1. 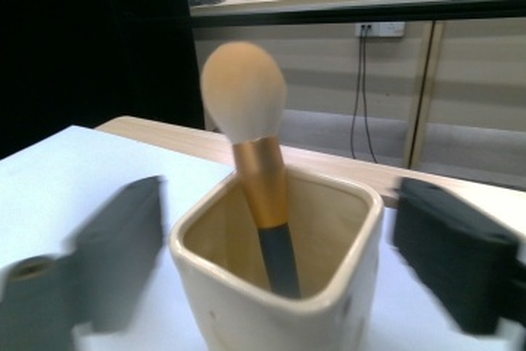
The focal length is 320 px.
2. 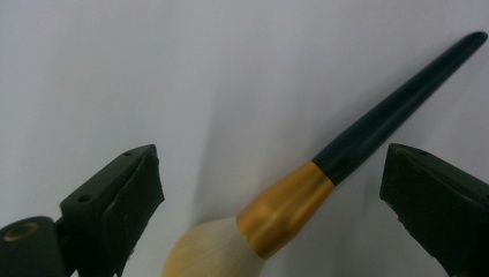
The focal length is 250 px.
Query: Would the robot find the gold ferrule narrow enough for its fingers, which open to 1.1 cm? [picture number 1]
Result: no
